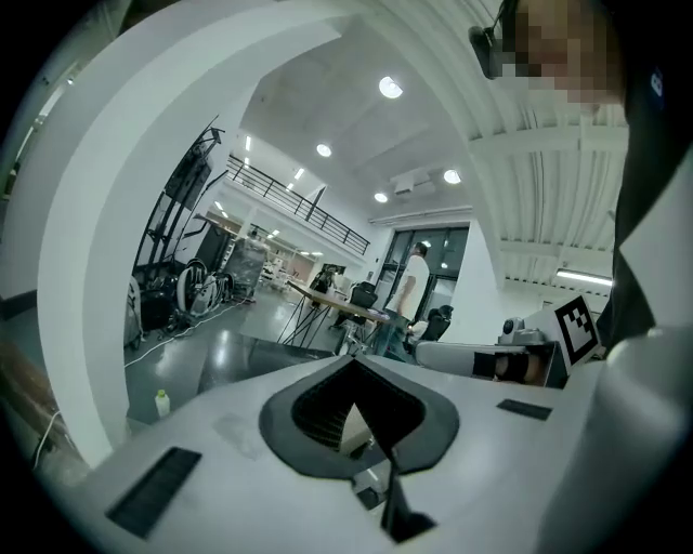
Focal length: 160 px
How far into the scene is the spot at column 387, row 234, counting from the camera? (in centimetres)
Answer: About 770.5 centimetres
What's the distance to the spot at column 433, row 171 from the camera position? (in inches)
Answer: About 187.5 inches
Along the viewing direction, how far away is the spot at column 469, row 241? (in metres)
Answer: About 4.541 metres
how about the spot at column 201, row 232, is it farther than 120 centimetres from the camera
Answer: Yes
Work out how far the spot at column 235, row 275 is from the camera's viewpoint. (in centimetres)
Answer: About 234.9 centimetres
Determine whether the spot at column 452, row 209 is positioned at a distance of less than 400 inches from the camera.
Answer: Yes
